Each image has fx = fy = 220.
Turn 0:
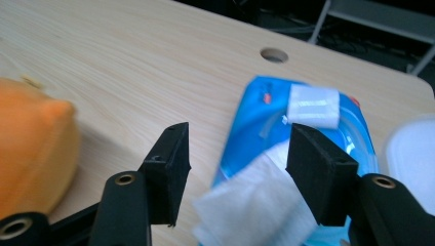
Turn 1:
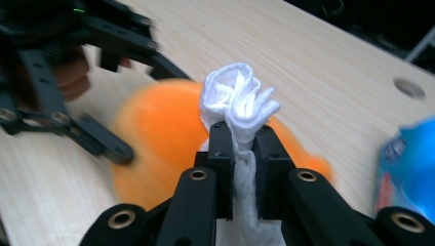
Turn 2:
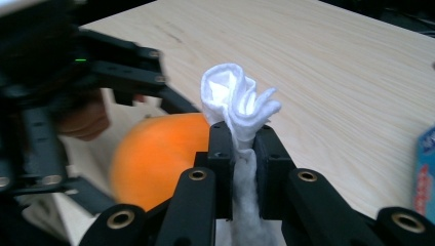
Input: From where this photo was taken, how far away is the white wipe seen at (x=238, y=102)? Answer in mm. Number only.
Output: 94
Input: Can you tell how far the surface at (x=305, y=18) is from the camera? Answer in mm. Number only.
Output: 451
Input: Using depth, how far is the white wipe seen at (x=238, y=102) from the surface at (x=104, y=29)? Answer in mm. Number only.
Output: 469
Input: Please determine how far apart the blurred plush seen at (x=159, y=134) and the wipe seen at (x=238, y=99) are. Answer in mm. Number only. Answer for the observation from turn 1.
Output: 47
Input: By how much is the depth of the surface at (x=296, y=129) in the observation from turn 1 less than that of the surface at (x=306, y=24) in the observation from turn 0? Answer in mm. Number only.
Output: 1663
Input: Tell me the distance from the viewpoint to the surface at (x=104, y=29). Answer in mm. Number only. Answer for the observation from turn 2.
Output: 453
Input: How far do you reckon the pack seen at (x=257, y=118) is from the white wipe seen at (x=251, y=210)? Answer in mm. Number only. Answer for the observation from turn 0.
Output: 84
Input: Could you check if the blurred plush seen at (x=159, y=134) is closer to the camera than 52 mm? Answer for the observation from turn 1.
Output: no
